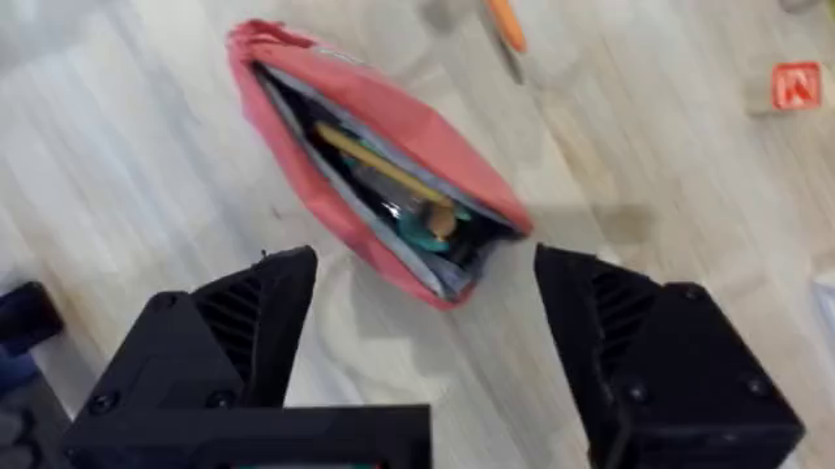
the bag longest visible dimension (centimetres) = 21.4
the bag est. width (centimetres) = 9.4
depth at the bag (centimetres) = 32.7
